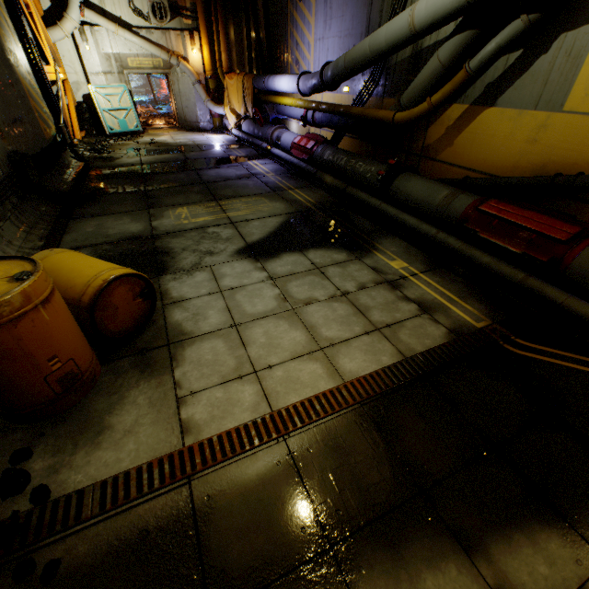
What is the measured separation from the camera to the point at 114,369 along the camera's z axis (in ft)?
9.73

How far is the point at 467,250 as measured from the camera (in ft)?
14.6

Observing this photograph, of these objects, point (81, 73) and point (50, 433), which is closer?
point (50, 433)

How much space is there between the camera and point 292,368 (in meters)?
2.98

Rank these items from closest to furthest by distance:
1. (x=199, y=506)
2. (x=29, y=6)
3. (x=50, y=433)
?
1. (x=199, y=506)
2. (x=50, y=433)
3. (x=29, y=6)

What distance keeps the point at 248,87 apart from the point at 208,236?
10.1 m

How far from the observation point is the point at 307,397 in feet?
8.91

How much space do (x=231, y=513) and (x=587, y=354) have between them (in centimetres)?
383

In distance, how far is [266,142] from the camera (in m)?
12.0

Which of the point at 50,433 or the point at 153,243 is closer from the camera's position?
the point at 50,433

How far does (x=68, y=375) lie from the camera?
2.49 meters

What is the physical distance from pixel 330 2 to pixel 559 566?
11825 millimetres

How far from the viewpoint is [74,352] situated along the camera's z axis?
99.0 inches

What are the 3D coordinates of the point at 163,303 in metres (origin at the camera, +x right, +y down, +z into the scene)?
(-1.71, 0.11, 3.83)

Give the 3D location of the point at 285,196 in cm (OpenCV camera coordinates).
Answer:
(-22, -241, 725)

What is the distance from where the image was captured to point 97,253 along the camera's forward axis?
4.89 m

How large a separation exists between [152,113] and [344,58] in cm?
1977

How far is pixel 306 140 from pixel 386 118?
367 cm

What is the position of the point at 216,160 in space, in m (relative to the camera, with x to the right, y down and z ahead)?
(-2.72, -4.69, 10.30)

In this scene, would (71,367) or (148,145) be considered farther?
(148,145)

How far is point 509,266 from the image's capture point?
4.00 m

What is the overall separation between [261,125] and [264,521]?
13027 mm

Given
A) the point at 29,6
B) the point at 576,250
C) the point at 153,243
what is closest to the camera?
the point at 576,250
